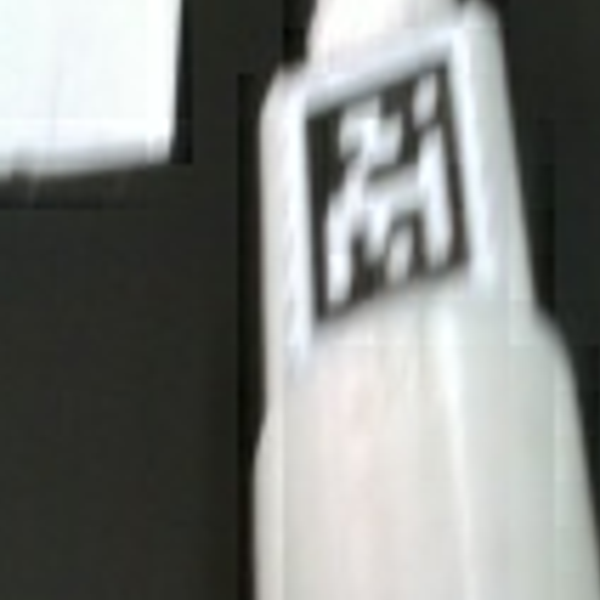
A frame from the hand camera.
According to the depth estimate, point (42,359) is 6.4 inches from the camera.
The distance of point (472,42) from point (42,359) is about 3.3 inches.
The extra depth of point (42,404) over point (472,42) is 1.7 inches.
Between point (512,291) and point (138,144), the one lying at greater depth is point (138,144).
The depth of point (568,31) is 6.0 inches.
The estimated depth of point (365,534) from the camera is 3.8 inches.
